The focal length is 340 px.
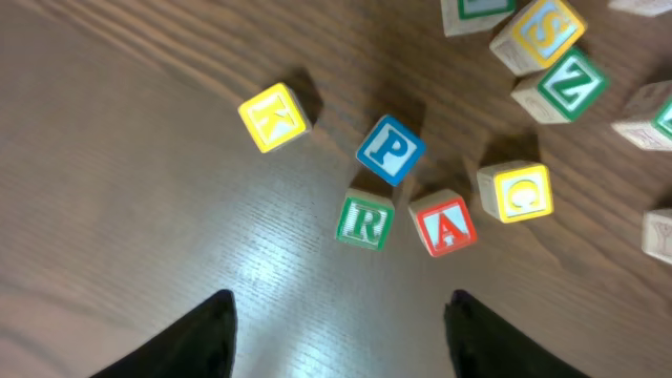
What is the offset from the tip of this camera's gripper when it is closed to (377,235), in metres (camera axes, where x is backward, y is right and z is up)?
(-0.110, 0.024, 0.006)

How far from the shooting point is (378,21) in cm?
21.3

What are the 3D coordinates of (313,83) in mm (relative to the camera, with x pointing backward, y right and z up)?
(-221, -16, 69)

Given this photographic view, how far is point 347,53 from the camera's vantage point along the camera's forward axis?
21.7cm

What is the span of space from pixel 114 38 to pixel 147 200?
109 millimetres

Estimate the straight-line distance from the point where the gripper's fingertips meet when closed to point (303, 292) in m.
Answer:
0.157

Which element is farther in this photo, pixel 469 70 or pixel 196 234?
pixel 196 234

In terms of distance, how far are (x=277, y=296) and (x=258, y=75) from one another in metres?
0.154

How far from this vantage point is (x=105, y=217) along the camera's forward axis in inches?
9.54

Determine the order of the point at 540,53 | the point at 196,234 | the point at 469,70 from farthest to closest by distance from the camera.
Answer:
the point at 196,234 → the point at 469,70 → the point at 540,53

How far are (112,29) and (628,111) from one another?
1.096ft

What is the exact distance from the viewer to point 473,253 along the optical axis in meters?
0.235

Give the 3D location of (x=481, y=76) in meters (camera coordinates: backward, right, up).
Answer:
(-0.216, 0.090, 0.072)

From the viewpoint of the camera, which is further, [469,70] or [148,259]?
[148,259]

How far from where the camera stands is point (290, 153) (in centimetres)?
22.9

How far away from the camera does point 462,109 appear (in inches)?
8.64

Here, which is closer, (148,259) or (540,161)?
(540,161)

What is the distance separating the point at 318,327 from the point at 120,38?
0.785ft

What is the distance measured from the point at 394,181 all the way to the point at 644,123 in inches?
5.70

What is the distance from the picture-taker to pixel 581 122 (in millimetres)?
217

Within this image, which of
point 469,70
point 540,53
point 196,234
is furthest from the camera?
point 196,234

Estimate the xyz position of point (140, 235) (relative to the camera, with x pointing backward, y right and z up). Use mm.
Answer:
(-244, -143, -33)

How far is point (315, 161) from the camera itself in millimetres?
229

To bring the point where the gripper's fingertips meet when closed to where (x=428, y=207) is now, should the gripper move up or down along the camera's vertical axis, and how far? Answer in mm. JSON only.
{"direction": "up", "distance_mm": 23}

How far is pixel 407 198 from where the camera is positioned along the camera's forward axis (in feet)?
0.756

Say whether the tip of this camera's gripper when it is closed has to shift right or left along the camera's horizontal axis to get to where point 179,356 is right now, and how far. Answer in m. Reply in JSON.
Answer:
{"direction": "left", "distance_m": 0.029}

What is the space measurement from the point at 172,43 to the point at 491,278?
26.7 cm
